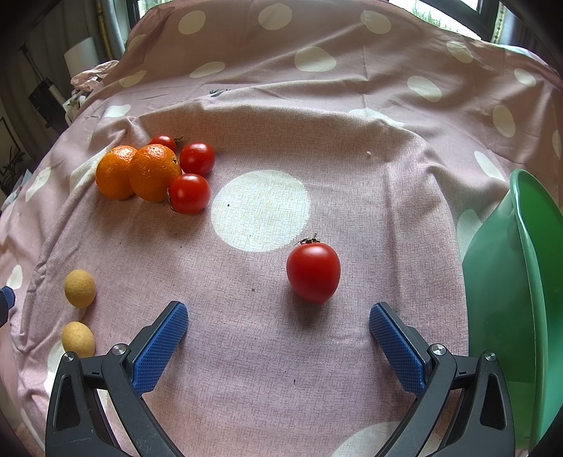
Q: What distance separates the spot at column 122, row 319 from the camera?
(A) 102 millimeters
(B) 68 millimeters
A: (A) 102 millimeters
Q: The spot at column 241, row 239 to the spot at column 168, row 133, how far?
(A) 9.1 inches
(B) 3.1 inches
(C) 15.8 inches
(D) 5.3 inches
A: (D) 5.3 inches
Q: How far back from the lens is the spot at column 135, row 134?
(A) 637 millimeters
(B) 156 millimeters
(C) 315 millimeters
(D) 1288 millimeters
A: (B) 156 millimeters
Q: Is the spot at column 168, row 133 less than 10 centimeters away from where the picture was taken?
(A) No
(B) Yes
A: (A) No
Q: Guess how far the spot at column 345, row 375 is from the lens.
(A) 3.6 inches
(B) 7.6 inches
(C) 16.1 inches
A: (A) 3.6 inches
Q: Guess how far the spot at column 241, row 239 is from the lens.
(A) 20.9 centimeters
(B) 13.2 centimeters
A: (B) 13.2 centimeters
